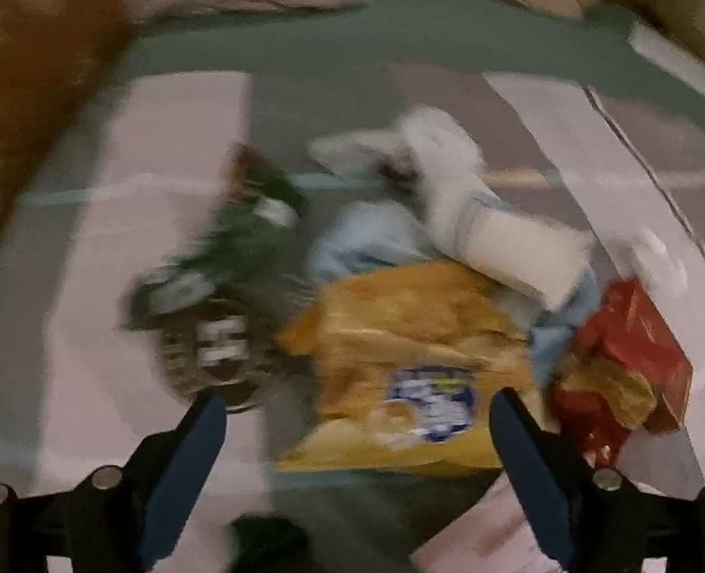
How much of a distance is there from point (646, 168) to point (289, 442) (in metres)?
0.460

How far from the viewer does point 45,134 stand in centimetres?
28.7

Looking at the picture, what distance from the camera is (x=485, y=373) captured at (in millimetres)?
162

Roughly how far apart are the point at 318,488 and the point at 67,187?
0.296m

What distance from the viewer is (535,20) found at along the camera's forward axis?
65.5 centimetres

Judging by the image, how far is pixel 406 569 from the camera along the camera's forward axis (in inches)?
6.44

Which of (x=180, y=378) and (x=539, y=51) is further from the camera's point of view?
(x=539, y=51)

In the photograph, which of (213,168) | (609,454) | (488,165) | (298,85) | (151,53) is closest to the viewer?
(609,454)

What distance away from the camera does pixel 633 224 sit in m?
0.320

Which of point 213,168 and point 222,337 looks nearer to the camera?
point 222,337

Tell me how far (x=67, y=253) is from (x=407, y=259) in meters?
0.229

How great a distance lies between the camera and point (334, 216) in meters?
0.285

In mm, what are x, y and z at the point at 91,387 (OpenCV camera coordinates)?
(-144, 56, 197)

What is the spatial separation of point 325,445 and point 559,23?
906mm

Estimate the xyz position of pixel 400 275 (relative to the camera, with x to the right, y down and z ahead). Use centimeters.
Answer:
(2.5, -0.6, 22.1)

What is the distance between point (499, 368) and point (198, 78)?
403mm

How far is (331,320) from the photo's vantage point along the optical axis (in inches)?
6.44

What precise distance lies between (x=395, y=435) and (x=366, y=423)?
1.3cm

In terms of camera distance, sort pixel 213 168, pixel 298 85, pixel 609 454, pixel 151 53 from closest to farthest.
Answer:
pixel 609 454 → pixel 213 168 → pixel 298 85 → pixel 151 53

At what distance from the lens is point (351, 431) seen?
0.173m

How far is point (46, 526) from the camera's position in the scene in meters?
0.053

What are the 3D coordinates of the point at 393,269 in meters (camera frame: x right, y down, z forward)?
(0.022, -0.009, 0.225)
